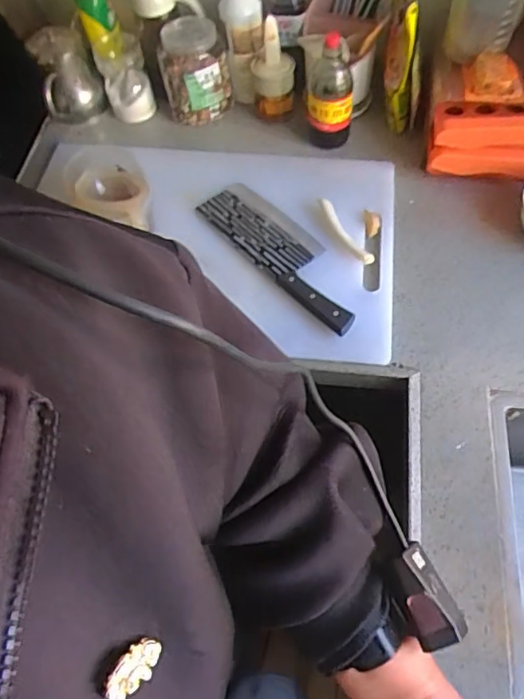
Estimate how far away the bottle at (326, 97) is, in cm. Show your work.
Endpoints: (329, 31), (329, 149)
True span ≈ 18.0 cm
Span in pixels = 149 - 31 = 118 px
Focal length ≈ 550 px
Depth = focal length × true span / span in pixels = 550 × 18.0 / 118 = 83.9 cm
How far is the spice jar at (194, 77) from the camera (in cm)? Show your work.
Endpoints: (185, 16), (203, 125)
True span ≈ 18.2 cm
Span in pixels = √((203 - 185)² + (125 - 16)²) = 110 px
Depth = focal length × true span / span in pixels = 550 × 18.2 / 110 = 91.0 cm
